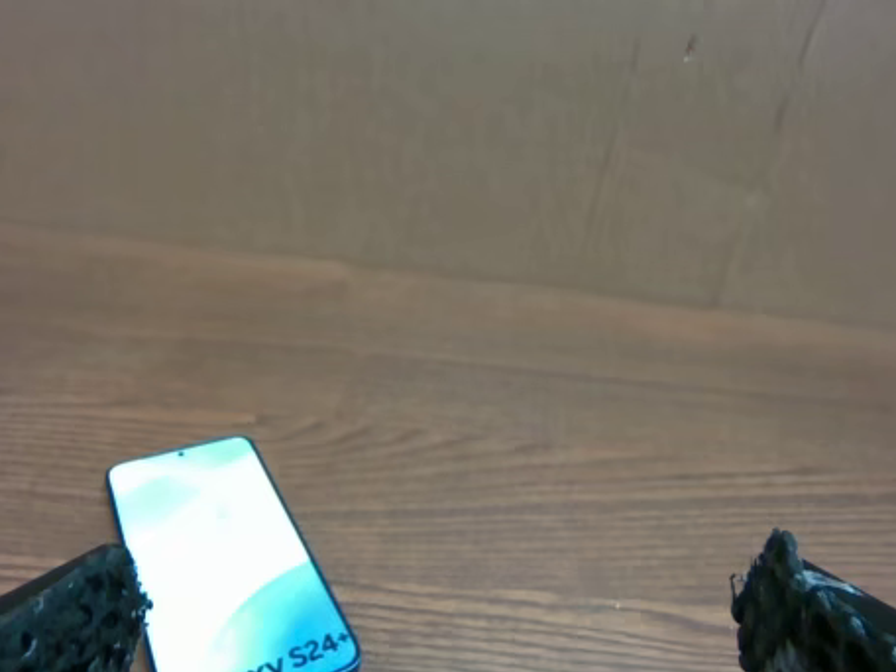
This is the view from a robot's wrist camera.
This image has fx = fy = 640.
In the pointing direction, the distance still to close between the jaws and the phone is ten centimetres.
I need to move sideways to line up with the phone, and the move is eight centimetres to the left.
